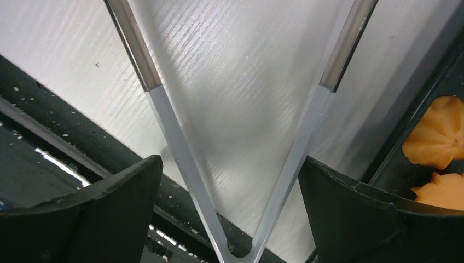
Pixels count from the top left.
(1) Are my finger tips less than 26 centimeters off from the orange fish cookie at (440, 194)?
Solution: yes
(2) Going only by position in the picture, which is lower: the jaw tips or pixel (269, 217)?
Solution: pixel (269, 217)
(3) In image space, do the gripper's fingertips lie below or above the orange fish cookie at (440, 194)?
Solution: above
